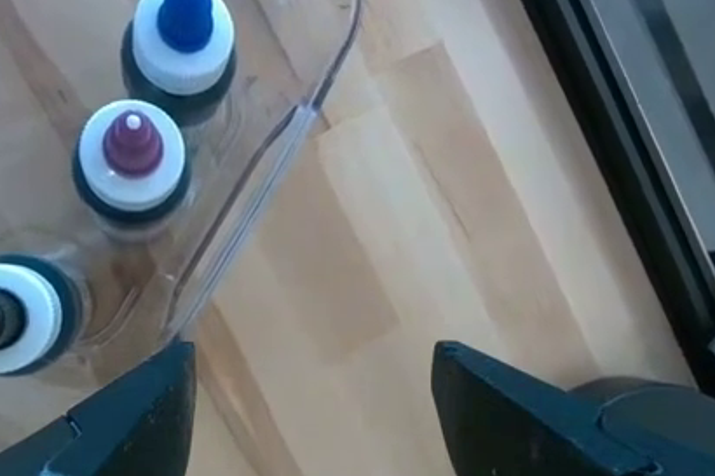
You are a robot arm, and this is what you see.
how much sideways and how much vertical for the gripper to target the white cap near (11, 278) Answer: 75 mm left, 7 mm up
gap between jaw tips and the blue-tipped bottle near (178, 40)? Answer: 96 mm
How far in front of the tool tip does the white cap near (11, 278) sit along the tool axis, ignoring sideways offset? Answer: 34 mm
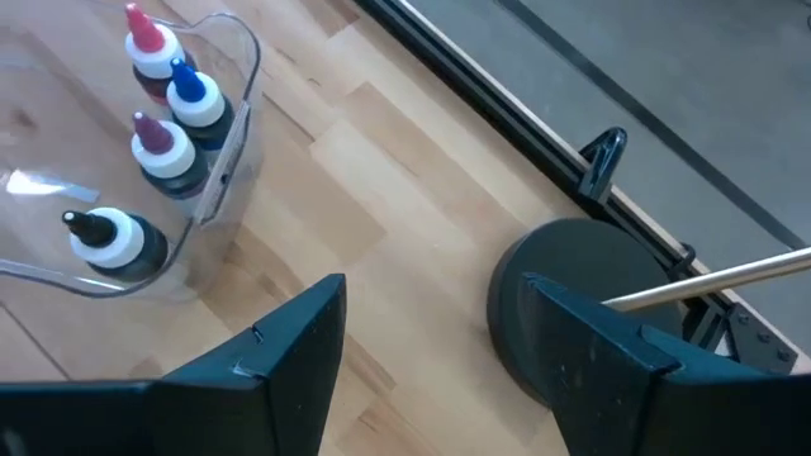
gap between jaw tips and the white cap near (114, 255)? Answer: 170 mm
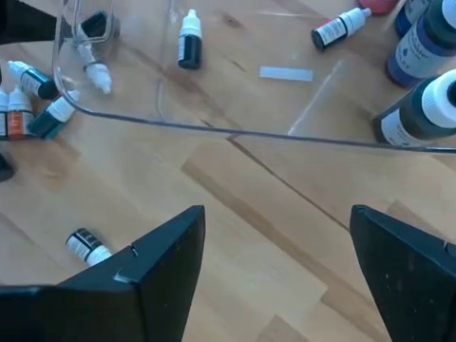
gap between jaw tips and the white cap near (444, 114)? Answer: 101 mm
